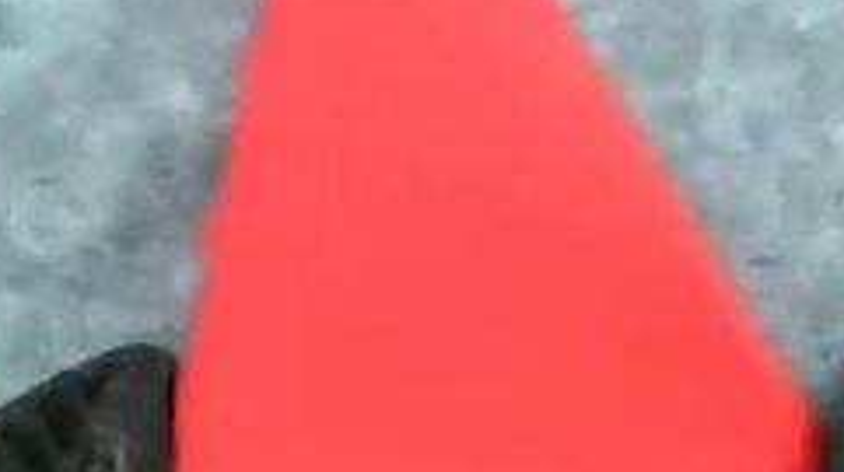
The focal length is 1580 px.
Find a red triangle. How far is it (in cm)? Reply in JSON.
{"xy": [485, 403], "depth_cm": 11.0}
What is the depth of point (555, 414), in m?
0.110
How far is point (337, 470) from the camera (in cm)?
11.1
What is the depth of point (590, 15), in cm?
10.5
